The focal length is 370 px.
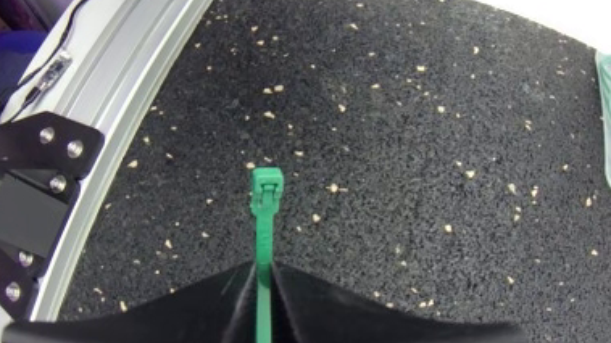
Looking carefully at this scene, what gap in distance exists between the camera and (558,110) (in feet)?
0.761

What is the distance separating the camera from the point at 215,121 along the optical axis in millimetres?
257

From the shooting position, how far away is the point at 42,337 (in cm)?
3.3

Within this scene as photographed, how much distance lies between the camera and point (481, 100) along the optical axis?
9.51 inches

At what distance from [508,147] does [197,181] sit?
0.711ft

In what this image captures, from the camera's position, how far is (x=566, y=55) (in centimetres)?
24.8

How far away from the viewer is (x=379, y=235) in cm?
21.7

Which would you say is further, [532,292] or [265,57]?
[265,57]

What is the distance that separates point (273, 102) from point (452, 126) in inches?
5.00

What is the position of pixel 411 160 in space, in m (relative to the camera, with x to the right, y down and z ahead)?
(0.069, -0.007, 0.232)

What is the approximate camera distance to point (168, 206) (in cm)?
23.7

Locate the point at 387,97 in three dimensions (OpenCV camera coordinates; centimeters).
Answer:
(5.8, -5.2, 25.0)

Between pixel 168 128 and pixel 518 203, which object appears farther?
pixel 168 128

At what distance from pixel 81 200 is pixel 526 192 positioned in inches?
12.07

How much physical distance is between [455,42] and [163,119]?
236 millimetres

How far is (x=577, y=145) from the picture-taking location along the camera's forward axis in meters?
0.220

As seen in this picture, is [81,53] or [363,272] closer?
[363,272]
